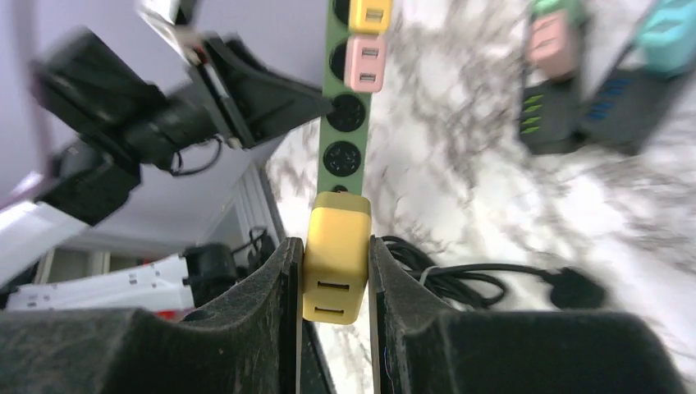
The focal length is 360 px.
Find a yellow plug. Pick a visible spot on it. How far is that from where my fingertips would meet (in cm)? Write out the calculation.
Where the fingertips would meet: pixel (337, 244), depth ≈ 14.9 cm
Yellow plug: pixel (334, 264), depth ≈ 13.2 cm
Ahead = object depth - fingertip depth = 13.2 - 14.9 = -1.7 cm
Right of the fingertips ≈ -0.1 cm
Down from the fingertips ≈ 0.5 cm
Distance = √(ahead² + right² + down²) = √((-1.7)² + (-0.1)² + 0.5²) = 1.8 cm
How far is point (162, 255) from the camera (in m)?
0.812
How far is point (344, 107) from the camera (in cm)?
32.9
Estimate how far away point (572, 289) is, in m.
0.282
